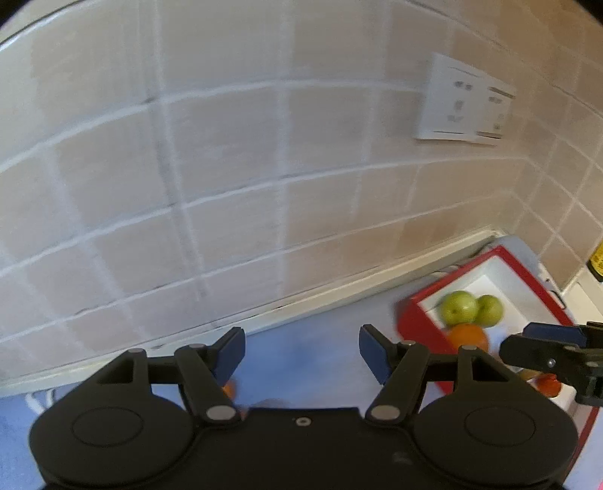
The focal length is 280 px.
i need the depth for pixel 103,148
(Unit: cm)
12.5
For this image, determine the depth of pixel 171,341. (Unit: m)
0.275
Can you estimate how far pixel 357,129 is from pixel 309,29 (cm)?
8.8
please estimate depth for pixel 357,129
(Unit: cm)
19.6
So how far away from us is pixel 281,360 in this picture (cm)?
28.8
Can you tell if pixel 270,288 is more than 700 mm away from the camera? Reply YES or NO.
NO
